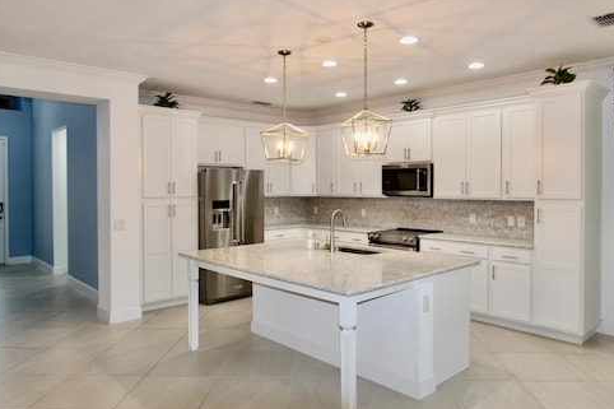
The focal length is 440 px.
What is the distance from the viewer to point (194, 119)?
562 centimetres

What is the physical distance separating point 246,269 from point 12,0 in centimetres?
240

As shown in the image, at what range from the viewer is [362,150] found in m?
3.18

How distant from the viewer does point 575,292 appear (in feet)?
13.7

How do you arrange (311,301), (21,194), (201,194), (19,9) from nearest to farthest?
(19,9) → (311,301) → (201,194) → (21,194)

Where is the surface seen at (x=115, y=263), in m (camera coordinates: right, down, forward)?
(-2.10, 0.64, 4.93)

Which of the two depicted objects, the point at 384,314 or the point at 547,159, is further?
the point at 547,159

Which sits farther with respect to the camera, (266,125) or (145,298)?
(266,125)

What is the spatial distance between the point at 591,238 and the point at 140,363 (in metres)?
4.30

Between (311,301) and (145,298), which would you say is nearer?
(311,301)

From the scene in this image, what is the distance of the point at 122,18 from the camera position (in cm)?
320

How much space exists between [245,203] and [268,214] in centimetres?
124

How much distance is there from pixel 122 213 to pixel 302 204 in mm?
3316

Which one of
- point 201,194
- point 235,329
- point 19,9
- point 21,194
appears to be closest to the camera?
point 19,9

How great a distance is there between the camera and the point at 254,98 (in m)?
6.24

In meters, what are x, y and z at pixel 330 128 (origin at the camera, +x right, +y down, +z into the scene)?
(0.36, -1.18, 6.79)

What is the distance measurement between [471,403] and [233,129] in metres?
4.53

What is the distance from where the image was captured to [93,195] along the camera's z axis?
18.3 feet

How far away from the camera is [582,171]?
412 cm

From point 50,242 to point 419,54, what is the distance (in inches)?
270

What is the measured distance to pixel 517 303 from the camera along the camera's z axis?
4.57 meters

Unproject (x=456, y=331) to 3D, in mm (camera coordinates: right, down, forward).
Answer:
(1180, 1000, 3539)

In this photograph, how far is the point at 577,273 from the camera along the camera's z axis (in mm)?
4171
